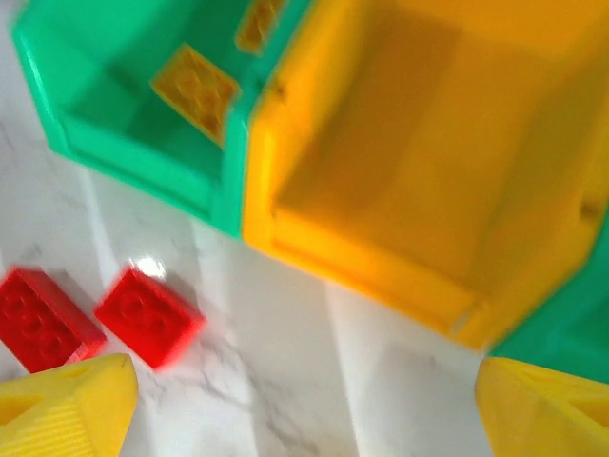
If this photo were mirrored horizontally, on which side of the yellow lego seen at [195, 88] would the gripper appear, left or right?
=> Left
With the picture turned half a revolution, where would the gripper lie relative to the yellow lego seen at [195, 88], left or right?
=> Left
